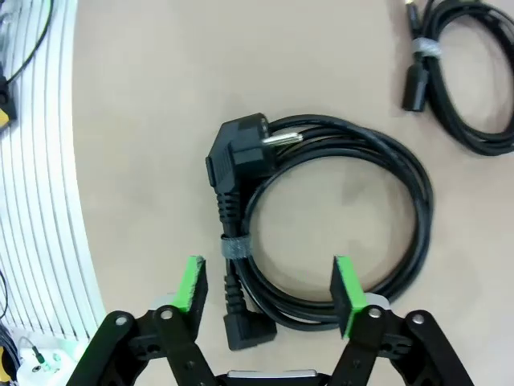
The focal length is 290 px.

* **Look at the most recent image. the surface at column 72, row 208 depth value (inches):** 14
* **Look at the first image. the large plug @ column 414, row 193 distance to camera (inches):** 7
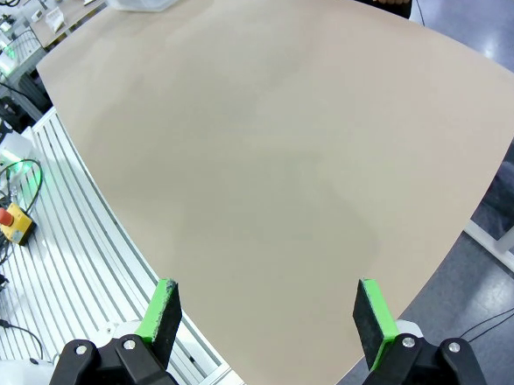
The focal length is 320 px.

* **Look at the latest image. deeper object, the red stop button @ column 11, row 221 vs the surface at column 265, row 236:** red stop button @ column 11, row 221
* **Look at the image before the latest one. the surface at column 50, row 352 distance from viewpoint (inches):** 15
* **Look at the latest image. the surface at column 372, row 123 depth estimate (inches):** 15
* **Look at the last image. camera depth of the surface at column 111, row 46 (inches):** 27
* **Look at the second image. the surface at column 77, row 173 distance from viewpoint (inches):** 28
